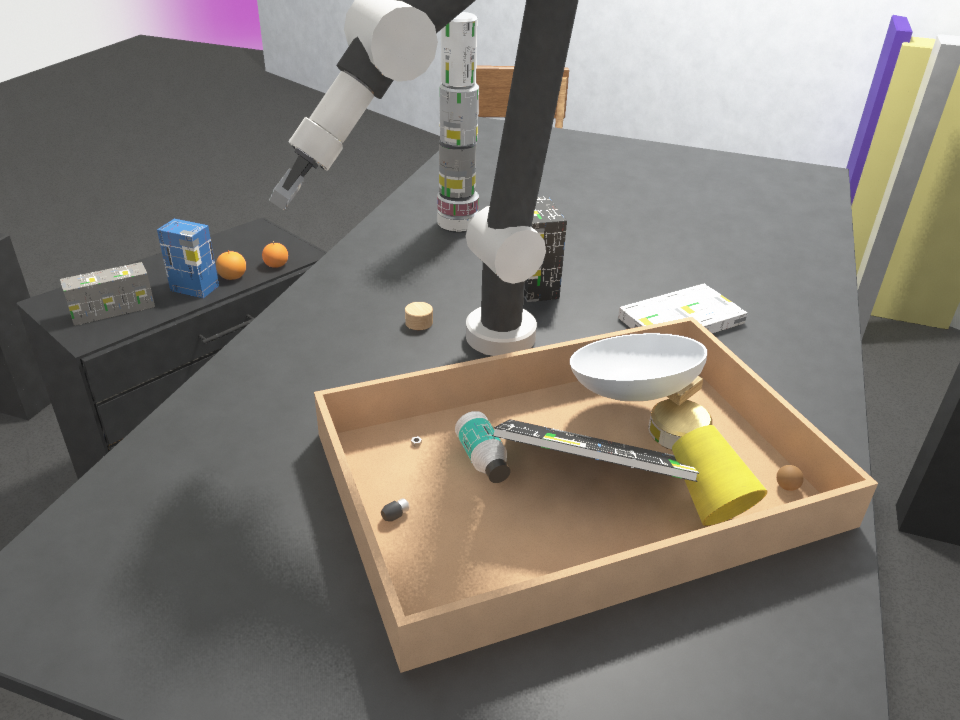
The plug located at column 394, row 509 or the can located at column 459, row 115: which one is farther away from the camera?
A: the can B: the plug
A: the can
Point column 324, row 183 or point column 553, row 518: which one is farther away from the camera?
A: point column 324, row 183 B: point column 553, row 518
A: point column 324, row 183
The ball located at column 790, row 477 or point column 610, row 101: which one is farther away from the camera?
A: point column 610, row 101 B: the ball located at column 790, row 477
A: point column 610, row 101
